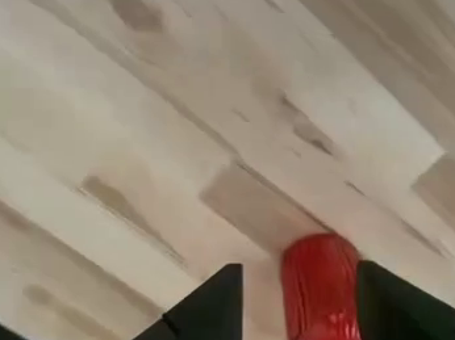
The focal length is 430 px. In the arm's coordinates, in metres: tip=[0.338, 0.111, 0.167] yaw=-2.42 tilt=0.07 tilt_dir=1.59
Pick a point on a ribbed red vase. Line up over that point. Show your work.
Ribbed red vase: pixel (322, 257)
Going straight down, the gripper lands at: (289, 125)
Gap right in the image ~ 0.023 m
Gap up in the image ~ -0.079 m
Image right, in the arm's axes = (cos(yaw), sin(yaw)) = (cos(-2.42), sin(-2.42)) = (-0.751, -0.661)
Image up, in the arm's axes = (-sin(yaw), cos(yaw)) = (0.661, -0.751)
Move = gap right * image right + gap up * image up = 0.023 * (-0.751, -0.661) + (-0.079) * (0.661, -0.751) = (-0.069, 0.044) m
New position = tip + move = (0.338, 0.111) + (-0.069, 0.044) = (0.269, 0.155) m
Distance to move = sqrt((-0.069)**2 + 0.044**2) = 0.082 m
Already lined up (within 0.02 m)? 0.082 >= 0.02, so no
